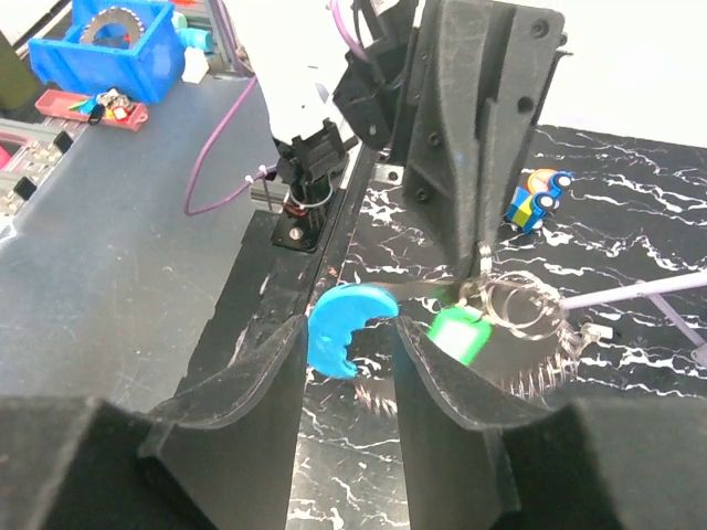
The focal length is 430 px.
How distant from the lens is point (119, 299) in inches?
23.81

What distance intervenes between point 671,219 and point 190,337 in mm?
710

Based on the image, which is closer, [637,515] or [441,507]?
[637,515]

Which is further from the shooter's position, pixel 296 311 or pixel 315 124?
pixel 296 311

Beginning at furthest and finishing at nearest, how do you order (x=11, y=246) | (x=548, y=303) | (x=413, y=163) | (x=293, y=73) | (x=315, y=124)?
(x=11, y=246), (x=315, y=124), (x=293, y=73), (x=413, y=163), (x=548, y=303)

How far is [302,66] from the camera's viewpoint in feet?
1.599

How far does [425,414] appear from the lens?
3.32 inches

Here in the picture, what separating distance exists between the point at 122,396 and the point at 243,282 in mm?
208

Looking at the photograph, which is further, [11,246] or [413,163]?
[11,246]

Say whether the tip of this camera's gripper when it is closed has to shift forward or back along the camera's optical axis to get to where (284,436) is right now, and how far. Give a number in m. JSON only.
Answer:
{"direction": "back", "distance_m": 0.047}

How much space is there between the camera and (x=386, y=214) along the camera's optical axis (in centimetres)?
65.8

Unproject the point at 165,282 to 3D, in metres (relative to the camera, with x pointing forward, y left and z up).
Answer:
(0.616, 0.270, -0.018)

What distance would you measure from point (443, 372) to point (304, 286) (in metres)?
0.522

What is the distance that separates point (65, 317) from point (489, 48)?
2.080ft

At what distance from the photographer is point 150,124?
2.563 ft

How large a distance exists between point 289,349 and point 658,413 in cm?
8.7

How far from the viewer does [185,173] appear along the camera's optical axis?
2.356ft

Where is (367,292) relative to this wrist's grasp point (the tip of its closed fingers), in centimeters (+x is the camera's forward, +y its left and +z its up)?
(4.9, -0.8, 0.9)

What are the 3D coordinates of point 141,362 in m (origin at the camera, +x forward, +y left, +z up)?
(0.557, 0.274, -0.121)

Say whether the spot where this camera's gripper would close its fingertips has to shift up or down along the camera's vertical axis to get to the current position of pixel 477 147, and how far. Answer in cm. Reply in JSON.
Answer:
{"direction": "up", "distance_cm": 7.2}

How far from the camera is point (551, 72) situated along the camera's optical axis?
0.195 meters

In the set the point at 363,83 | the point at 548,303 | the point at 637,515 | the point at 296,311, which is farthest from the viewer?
the point at 296,311

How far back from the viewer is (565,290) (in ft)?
1.920

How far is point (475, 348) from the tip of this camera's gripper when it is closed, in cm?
5.4

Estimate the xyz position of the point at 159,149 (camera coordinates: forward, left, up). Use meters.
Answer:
(0.749, 0.338, 0.208)

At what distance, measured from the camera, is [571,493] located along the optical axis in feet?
0.118

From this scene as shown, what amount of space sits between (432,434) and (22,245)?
78.6 centimetres
